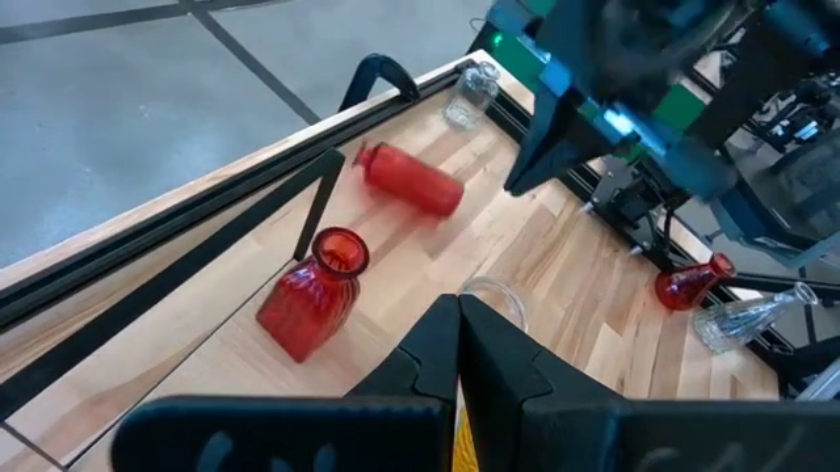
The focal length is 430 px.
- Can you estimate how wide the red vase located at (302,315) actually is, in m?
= 0.052
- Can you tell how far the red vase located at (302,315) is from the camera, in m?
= 0.297
